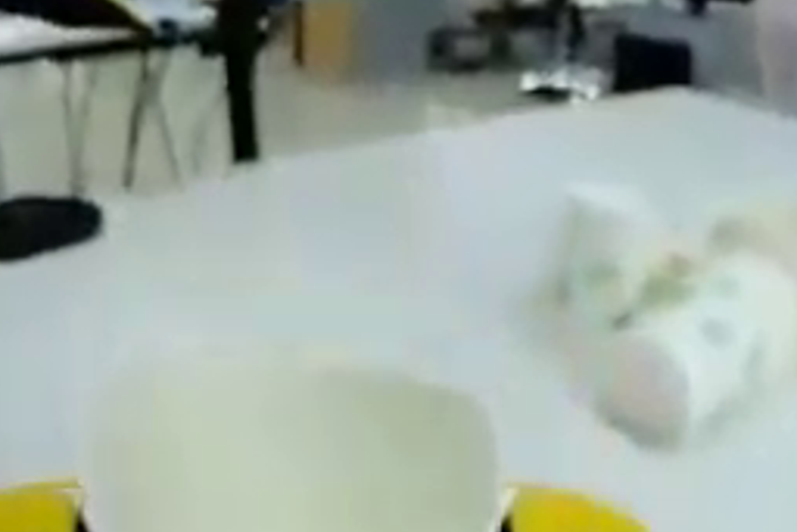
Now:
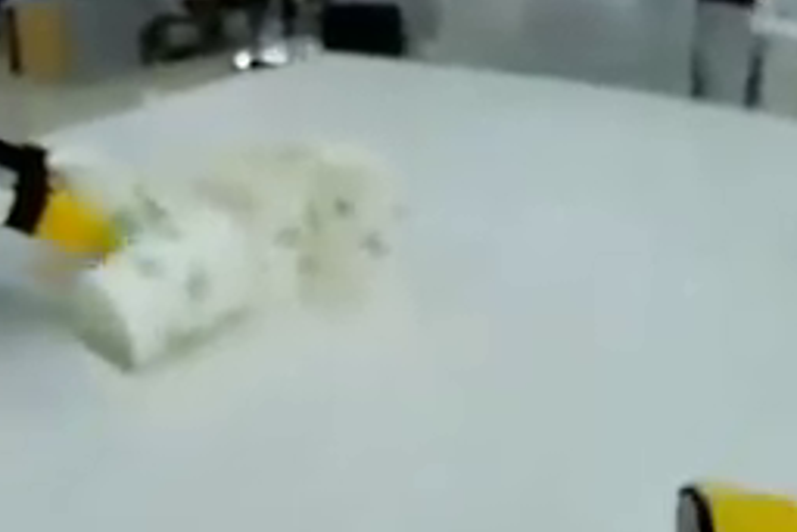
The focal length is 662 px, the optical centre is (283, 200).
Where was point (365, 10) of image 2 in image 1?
[658, 47]
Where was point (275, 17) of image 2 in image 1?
[563, 42]
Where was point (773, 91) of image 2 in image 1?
out of view
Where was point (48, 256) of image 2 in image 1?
hidden
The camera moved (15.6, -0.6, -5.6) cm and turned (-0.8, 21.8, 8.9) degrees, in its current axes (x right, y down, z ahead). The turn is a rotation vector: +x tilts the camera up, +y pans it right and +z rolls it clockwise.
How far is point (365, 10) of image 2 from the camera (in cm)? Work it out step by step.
In image 1: (658, 47)
Lens distortion: too large to triangulate
Estimated depth: about 441.8 cm
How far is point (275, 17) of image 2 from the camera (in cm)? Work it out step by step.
In image 1: (563, 42)
Lens distortion: too large to triangulate
Estimated depth: about 545.8 cm
